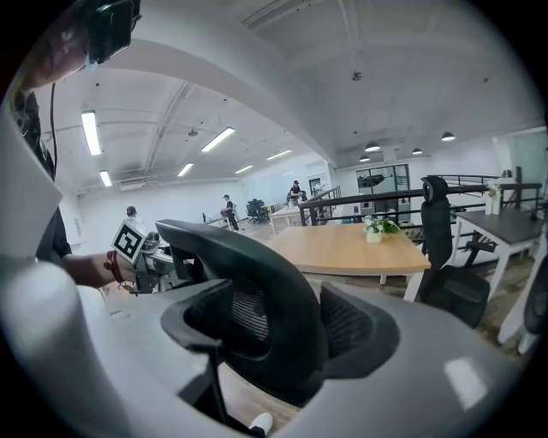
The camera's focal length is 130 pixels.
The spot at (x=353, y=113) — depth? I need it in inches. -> About 117.8 in from the camera.
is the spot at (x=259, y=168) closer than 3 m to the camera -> no
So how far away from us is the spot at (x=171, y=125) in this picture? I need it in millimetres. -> About 2364 mm from the camera.
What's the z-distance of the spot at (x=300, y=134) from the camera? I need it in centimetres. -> Somewhere near 205.9 cm.
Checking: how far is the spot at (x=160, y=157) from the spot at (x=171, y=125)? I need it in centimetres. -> Close to 195.8 cm.
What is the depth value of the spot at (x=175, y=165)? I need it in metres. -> The spot at (x=175, y=165) sits about 4.580 m away.
